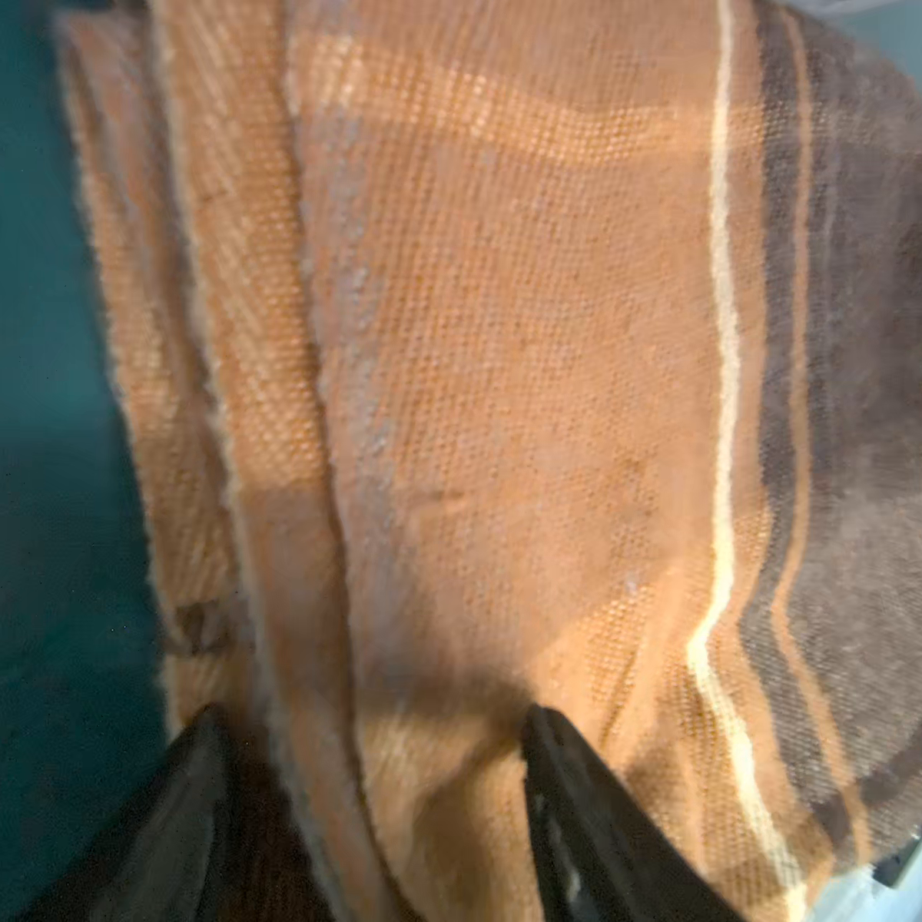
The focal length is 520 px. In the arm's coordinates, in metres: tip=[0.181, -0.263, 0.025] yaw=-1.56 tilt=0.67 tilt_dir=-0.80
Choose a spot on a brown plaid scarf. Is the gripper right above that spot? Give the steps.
Brown plaid scarf: pixel (524, 263)
Where the gripper would land: (385, 743)
Offset right in the picture ~ 0.017 m
Offset up in the picture ~ 0.080 m
Picture right, in the arm's axes = (cos(yaw), sin(yaw)) = (cos(-1.56), sin(-1.56)) = (0.011, -1.000)
Picture up, in the arm's axes = (-sin(yaw), cos(yaw)) = (1.000, 0.011)
Move = offset right * picture right + offset up * picture up = 0.017 * (0.011, -1.000) + 0.080 * (1.000, 0.011) = (0.080, -0.016) m
New position = tip + move = (0.181, -0.263) + (0.080, -0.016) = (0.261, -0.279) m
Length of the move = sqrt(0.080**2 + (-0.016)**2) = 0.082 m
Lined up (within 0.02 m)? 0.082 >= 0.02, so no
